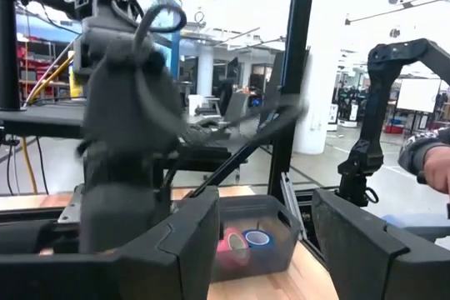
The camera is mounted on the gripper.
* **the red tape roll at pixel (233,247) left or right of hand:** left
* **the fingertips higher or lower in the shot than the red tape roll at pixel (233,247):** higher
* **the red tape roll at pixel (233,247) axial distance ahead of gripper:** 27.0 centimetres
